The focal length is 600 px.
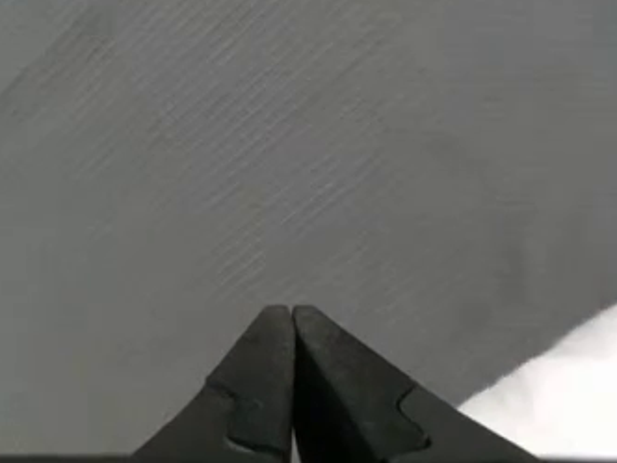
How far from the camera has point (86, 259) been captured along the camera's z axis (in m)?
0.190

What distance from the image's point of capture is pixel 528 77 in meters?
0.167

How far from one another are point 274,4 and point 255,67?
0.062 ft

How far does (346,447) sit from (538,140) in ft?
0.398

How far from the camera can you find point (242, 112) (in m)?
0.179

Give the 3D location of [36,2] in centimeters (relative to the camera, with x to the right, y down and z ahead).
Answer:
(-8.9, -7.5, 18.6)

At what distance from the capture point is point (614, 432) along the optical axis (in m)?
0.170

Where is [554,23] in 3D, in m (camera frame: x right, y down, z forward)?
(0.064, -0.055, 0.165)

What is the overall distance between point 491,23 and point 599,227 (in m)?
0.061

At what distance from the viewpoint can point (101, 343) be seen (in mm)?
192

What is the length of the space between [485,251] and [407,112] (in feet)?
0.144

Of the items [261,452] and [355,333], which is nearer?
[261,452]

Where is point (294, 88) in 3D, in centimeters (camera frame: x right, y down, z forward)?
(-0.5, -4.2, 17.6)

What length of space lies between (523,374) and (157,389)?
10.9 cm

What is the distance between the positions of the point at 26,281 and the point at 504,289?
15.0 cm

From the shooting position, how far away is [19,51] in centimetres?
18.8

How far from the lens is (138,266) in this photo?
18.8 cm

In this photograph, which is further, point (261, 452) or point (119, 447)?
point (119, 447)

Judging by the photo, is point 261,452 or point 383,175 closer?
point 261,452

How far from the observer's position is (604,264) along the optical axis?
168 mm

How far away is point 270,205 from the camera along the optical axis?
0.180 meters
